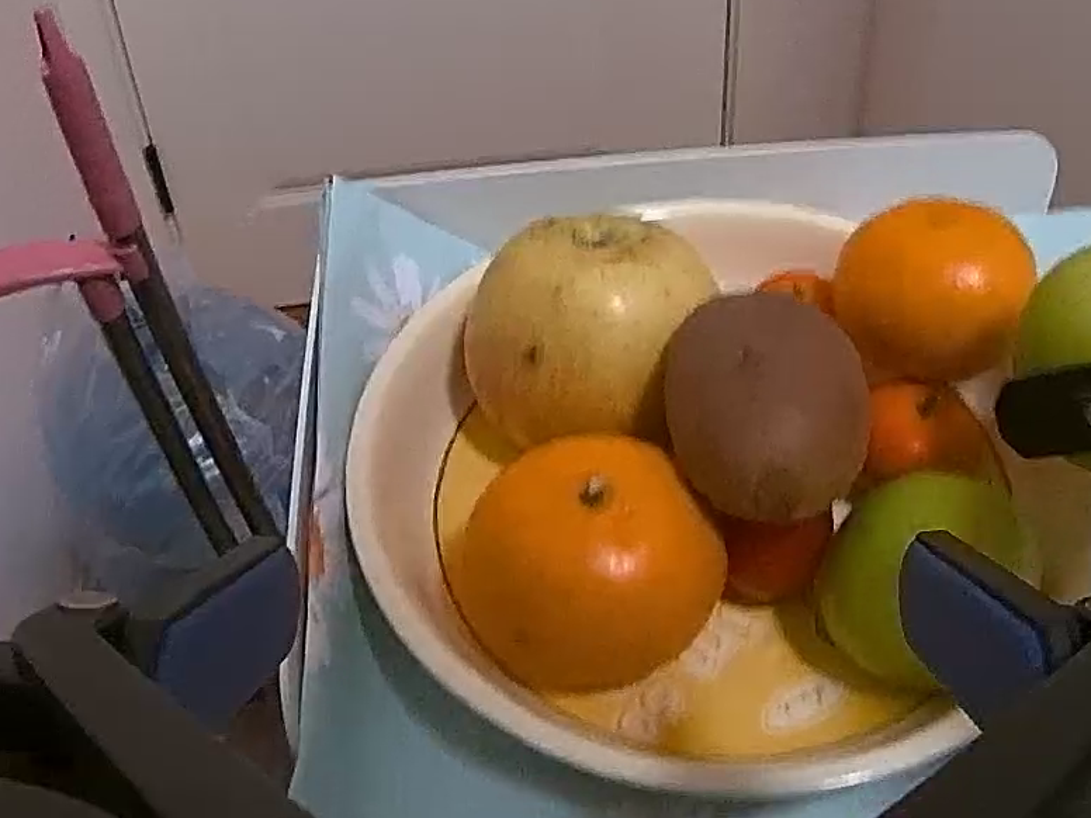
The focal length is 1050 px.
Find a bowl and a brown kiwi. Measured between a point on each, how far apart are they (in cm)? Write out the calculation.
Bowl: at (757, 711), depth ≈ 24.0 cm
Brown kiwi: at (765, 381), depth ≈ 23.2 cm
Gap across the image ≈ 8.1 cm
Depth gap = 24.0 − 23.2 = 0.8 cm
Distance = √(gap across the image² + depth gap²) = √(8.1² + 0.8²) = 8.1 cm
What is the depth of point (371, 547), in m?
0.242
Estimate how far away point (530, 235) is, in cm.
28.1
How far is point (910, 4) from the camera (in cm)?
118.0
